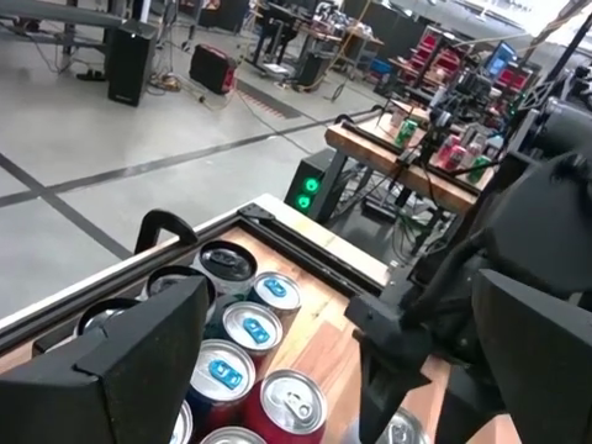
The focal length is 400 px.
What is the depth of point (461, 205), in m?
1.594
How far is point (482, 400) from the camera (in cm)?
31.9
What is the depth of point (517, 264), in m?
0.206
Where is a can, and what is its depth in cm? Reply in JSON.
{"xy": [286, 401], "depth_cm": 30.1}
